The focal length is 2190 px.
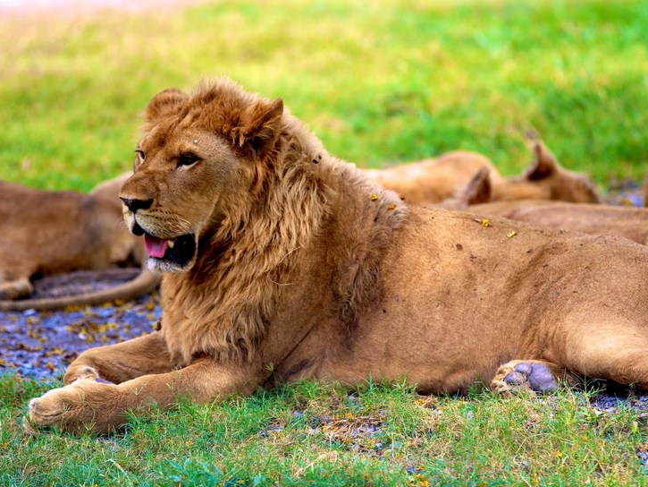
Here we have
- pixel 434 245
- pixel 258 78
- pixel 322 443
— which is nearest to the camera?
pixel 322 443

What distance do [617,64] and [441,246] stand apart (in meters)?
16.3

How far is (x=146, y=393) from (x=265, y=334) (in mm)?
753

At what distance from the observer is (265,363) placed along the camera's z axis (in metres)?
9.30

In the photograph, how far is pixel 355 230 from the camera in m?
9.61

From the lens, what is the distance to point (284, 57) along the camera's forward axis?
29.6 metres

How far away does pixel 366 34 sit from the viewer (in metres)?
32.4

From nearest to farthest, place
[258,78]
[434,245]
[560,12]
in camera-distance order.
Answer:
[434,245]
[258,78]
[560,12]

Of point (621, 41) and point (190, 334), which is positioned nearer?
point (190, 334)

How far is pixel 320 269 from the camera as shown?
31.0 feet

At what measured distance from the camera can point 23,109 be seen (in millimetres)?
25667

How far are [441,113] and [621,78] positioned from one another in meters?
2.05

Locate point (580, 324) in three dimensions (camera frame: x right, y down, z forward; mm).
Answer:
(1043, 329, 8908)

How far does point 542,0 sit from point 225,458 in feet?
92.8

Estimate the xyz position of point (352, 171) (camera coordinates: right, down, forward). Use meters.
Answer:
(0.13, -0.33, 9.98)

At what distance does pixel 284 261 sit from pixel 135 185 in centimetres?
85

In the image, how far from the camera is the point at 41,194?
16841mm

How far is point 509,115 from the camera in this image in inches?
933

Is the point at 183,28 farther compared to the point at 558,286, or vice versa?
the point at 183,28

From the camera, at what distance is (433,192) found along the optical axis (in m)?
17.0

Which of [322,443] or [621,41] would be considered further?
[621,41]

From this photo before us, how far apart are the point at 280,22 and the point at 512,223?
76.9 ft

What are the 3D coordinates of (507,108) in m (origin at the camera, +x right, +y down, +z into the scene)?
(2.01, -1.48, 24.07)
